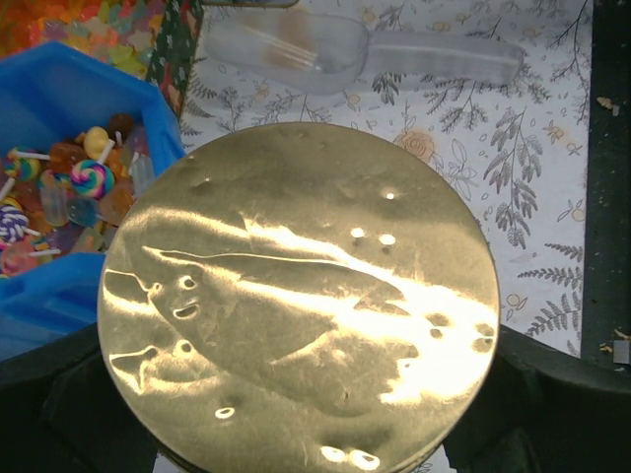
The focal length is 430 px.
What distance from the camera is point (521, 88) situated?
12.51 inches

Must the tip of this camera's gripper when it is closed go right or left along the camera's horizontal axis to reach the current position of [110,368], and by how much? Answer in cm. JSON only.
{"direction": "left", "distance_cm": 3.4}

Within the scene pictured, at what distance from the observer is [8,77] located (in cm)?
23.9

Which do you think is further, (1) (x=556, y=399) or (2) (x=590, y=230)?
(2) (x=590, y=230)

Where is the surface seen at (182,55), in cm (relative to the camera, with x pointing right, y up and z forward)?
(-11.2, 15.2, 35.5)

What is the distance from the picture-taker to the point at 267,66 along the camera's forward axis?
0.36 m

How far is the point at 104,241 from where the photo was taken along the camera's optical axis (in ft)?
0.90

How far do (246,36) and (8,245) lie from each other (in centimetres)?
25.5

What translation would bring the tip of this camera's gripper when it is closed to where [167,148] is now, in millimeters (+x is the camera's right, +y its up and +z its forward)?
(-93, 78, 127)

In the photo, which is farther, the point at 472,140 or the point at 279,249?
the point at 472,140

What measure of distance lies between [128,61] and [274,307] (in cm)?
37.2

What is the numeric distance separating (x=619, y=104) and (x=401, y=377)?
1.121 ft

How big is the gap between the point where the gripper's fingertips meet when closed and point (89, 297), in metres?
0.12

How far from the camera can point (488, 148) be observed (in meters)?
0.30

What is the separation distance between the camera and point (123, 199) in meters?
0.27

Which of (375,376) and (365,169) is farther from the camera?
(365,169)

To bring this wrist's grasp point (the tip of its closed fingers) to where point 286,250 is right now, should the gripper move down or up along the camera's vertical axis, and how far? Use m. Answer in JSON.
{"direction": "up", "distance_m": 0.017}

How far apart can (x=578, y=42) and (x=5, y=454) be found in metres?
0.41

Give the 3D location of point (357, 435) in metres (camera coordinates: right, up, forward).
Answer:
(0.007, -0.034, 0.071)

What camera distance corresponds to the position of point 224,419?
7.2cm

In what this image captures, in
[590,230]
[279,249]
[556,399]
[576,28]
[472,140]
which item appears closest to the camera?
[556,399]

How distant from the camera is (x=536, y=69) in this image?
323mm

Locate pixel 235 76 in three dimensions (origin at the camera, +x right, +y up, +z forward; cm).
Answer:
(-6.9, 13.7, 36.2)

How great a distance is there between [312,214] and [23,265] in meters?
0.26

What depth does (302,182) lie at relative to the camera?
3.81 inches

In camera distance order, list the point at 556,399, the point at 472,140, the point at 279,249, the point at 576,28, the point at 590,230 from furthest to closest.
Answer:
the point at 576,28, the point at 472,140, the point at 590,230, the point at 279,249, the point at 556,399

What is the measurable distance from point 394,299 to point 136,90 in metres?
0.26
